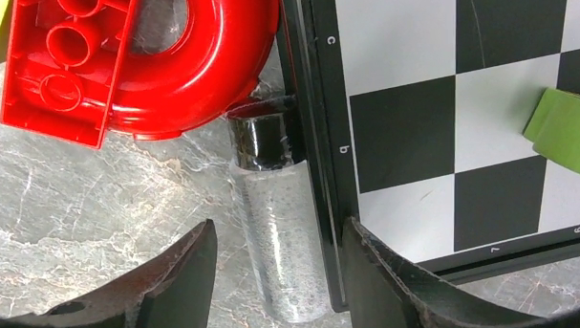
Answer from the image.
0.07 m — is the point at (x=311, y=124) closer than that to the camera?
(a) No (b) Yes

(a)

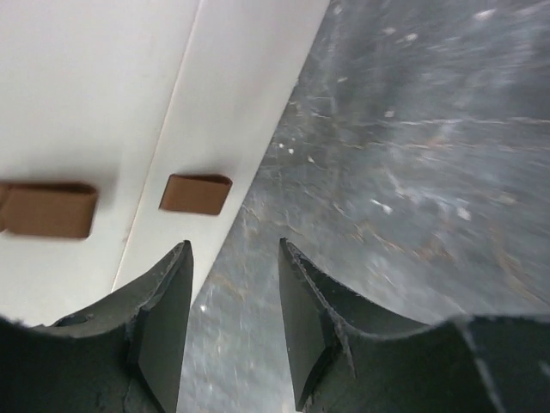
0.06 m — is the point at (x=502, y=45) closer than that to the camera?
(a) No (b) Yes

(a)

